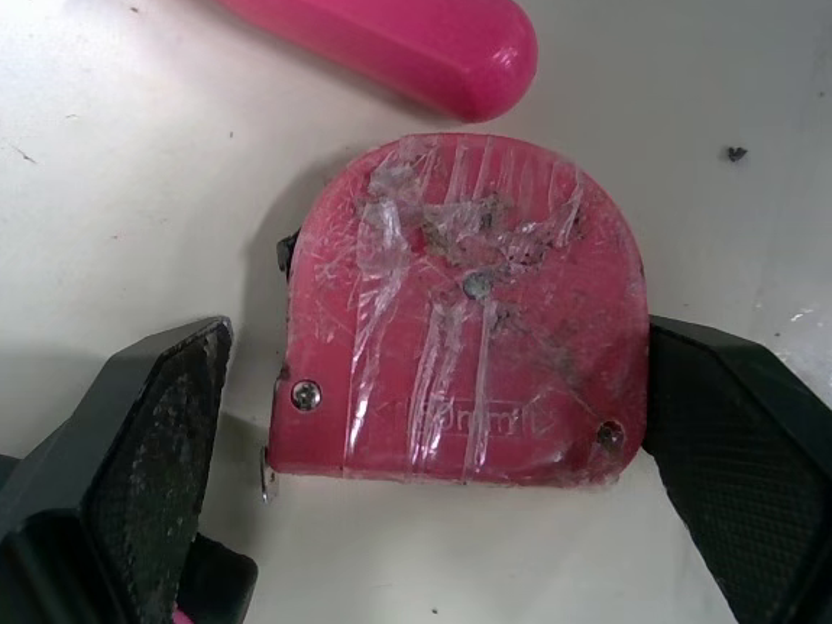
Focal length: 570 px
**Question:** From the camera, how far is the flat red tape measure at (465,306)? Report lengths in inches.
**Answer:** approximately 3.3 inches

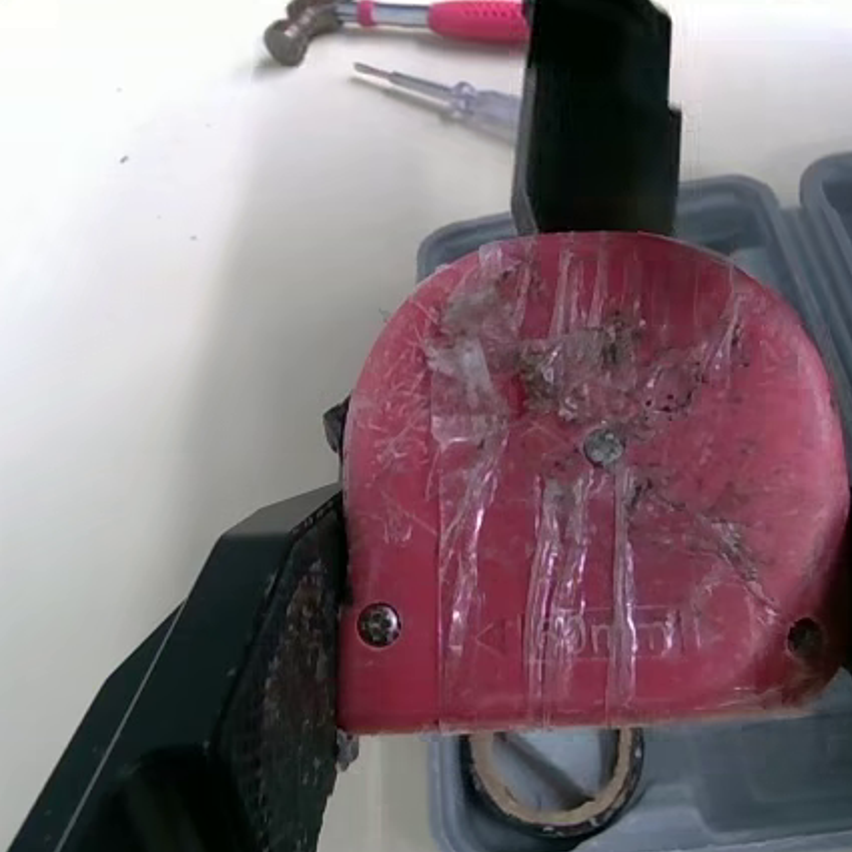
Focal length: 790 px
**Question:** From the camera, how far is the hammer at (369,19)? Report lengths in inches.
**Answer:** approximately 14.7 inches

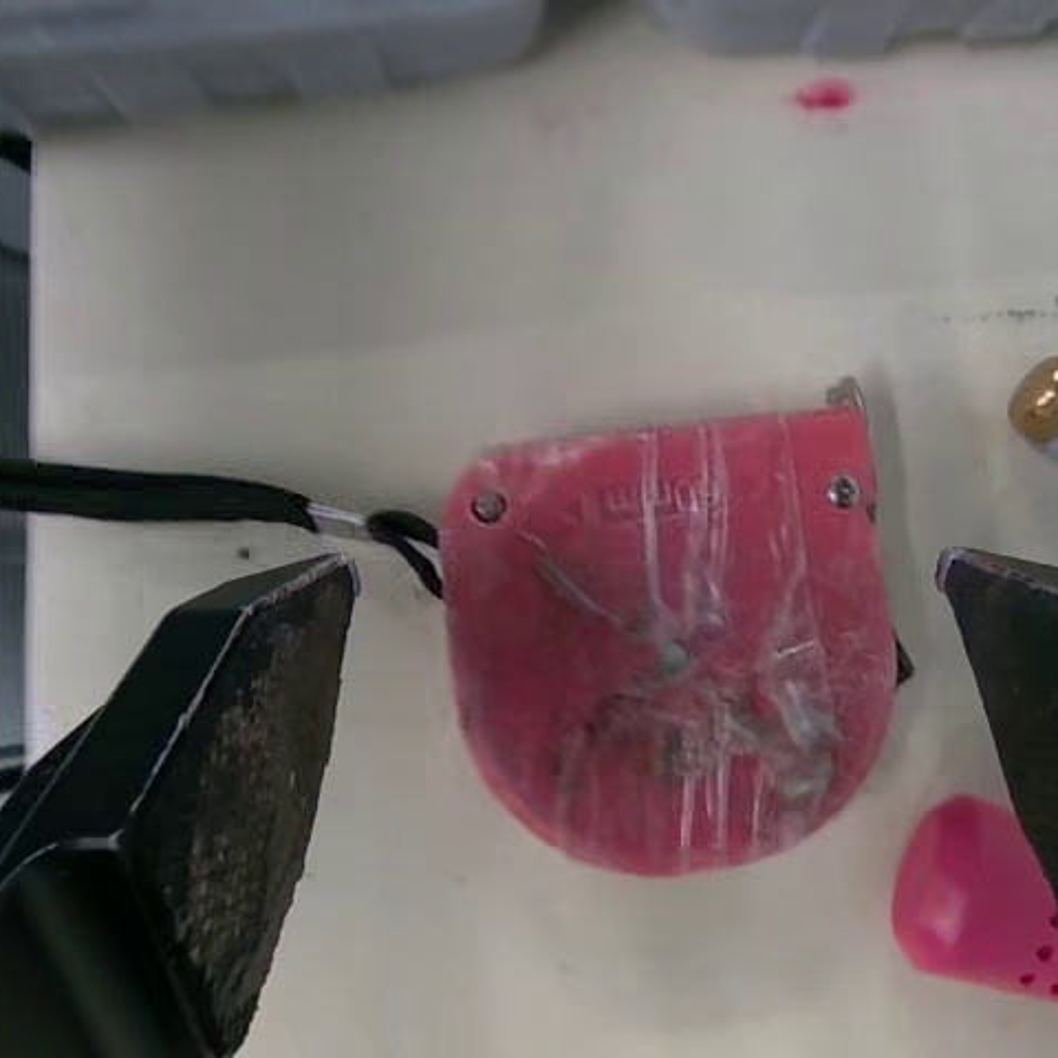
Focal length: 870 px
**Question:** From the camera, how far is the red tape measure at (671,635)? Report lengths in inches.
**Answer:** approximately 4.1 inches

